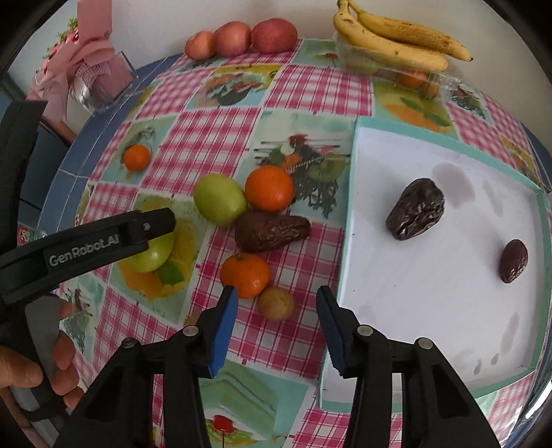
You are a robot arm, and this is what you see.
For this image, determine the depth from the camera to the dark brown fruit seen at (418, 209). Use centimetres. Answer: The camera is 12.4 centimetres from the dark brown fruit seen at (418, 209).
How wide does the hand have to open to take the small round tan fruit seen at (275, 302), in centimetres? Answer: About 2.5 centimetres across.
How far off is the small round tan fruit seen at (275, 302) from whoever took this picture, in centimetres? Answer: That's 13.3 centimetres.
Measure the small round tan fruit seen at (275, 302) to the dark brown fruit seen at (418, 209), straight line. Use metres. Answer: They're about 0.119 metres apart.
